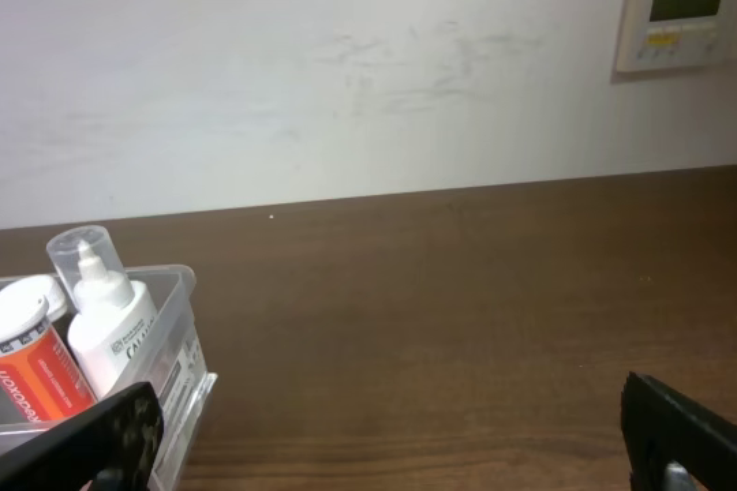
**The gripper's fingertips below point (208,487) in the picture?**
No.

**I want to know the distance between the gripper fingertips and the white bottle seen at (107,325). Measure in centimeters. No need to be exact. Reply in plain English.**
My estimate: 21 cm.

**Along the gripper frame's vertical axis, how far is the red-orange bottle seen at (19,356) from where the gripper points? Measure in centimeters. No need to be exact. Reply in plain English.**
It's 6 cm down in the gripper's frame.

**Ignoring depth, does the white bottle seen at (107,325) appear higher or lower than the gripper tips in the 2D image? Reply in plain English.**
The white bottle seen at (107,325) is higher in the 2D image.

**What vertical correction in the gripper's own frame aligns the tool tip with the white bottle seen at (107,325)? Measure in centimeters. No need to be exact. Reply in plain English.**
Go 7 cm down.

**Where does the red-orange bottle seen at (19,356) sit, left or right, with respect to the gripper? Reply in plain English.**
It's left for the red-orange bottle seen at (19,356).

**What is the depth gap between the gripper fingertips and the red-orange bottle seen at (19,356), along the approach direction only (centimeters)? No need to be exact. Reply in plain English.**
Close to 8 cm.

